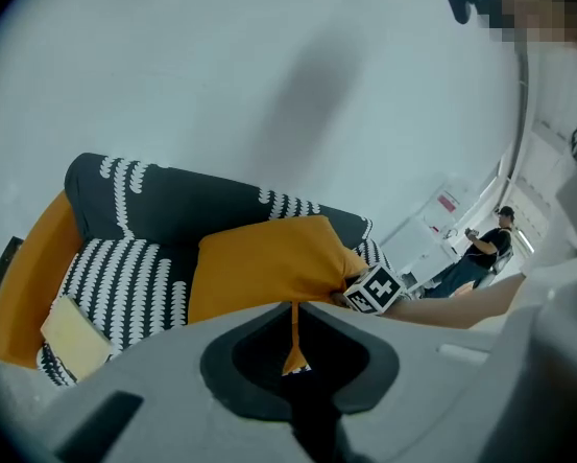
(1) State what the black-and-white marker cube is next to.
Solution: The black-and-white marker cube is next to the orange pillow.
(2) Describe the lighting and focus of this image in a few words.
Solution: Dim and cool-toned, with blurry edges.
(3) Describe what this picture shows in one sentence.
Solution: A tilted wide-angle view past a dark gripper shows an orange sofa with black-and-white patterned covers, an orange pillow and a marker cube, with a person in a dark shirt and cap in the background on the right.
(4) Which is closer to where the photo was taken from, the orange cushion near [261, 265] or the spot at [404, 189]? Format: JSON
Solution: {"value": "orange cushion near [261, 265]"}
(5) How much distance separates the camera from the spot at [338, 139]? [cm] Format: JSON
Solution: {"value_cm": 55.7}
(6) how far away is the spot at [323, 135] from the camera in this shot
[cm] Format: JSON
Solution: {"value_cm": 53.3}
